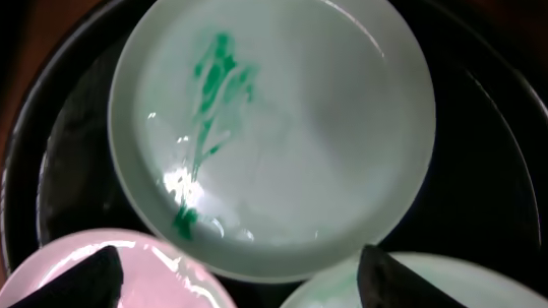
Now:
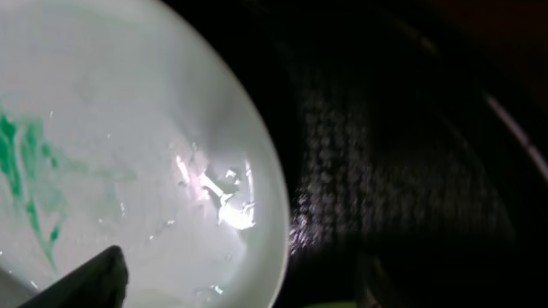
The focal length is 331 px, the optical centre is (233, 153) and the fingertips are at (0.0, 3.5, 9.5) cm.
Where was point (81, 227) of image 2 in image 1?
[242, 149]
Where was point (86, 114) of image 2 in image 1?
[297, 75]
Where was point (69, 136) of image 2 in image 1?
[274, 85]
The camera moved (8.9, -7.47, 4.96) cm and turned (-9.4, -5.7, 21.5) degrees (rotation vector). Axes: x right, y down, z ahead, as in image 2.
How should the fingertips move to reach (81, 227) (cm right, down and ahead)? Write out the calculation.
Same point in image 1: (242, 149)
Lens distortion: small
Corrected for the turn = (242, 149) rotated by (9.4, 5.7, -21.5) degrees = (262, 86)
Parallax in x = 262 - 81 = 181 px
Pixels from centre = 262 - 233 = 29 px
Depth = (focal length · move right - pixels from centre · move ahead) / parallax = (331 · 8.9 - 29 · 4.96) / 181 = (2945.9 - 143.84) / 181 = 2802.06 / 181 = 15.5 cm
Right of the camera = (x - centre x) · depth / focal length = (81 - 233) · 15.5 / 331 = -7.1 cm
Down from the camera = (y - centre y) · depth / focal length = (227 - 153) · 15.5 / 331 = 3.5 cm
From the fingertips = (right, down, depth) - fingertips = (-7.1, 3.5, 15.5) - (0.0, 3.5, 9.5) = (-7.1, 0.0, 6.0) cm
Between the fingers? no
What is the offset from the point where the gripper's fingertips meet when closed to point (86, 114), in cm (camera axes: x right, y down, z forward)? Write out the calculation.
Same point in image 1: (297, 75)
Lens distortion: small
Corrected for the turn = (297, 75) rotated by (9.4, 5.7, -21.5) degrees = (289, -13)
Parallax in x = 289 - 86 = 203 px
Pixels from centre = 289 - 233 = 56 px
Depth = (focal length · move right - pixels from centre · move ahead) / parallax = (331 · 8.9 - 56 · 4.96) / 203 = (2945.9 - 277.76) / 203 = 2668.14 / 203 = 13.1 cm
Right of the camera = (x - centre x) · depth / focal length = (86 - 233) · 13.1 / 331 = -5.8 cm
Down from the camera = (y - centre y) · depth / focal length = (114 - 153) · 13.1 / 331 = -1.5 cm
From the fingertips = (right, down, depth) - fingertips = (-5.8, -1.5, 13.1) - (0.0, 3.5, 9.5) = (-5.8, -5.0, 3.6) cm
Between the fingers? no
